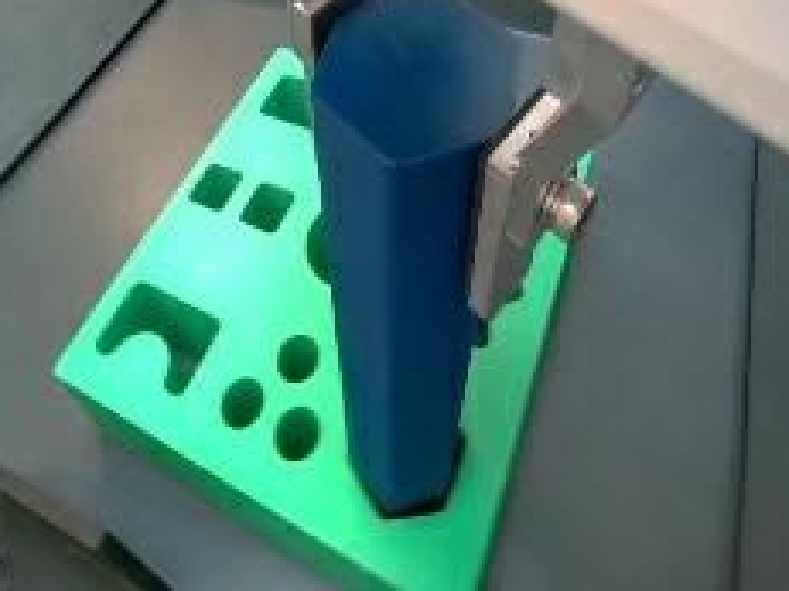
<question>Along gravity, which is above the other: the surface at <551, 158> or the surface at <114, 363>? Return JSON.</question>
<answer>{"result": "surface at <551, 158>"}</answer>
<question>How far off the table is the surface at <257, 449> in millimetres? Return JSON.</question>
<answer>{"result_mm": 49}</answer>
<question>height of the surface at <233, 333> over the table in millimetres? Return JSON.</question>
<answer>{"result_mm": 49}</answer>
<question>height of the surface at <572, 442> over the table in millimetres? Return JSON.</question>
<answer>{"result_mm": 0}</answer>
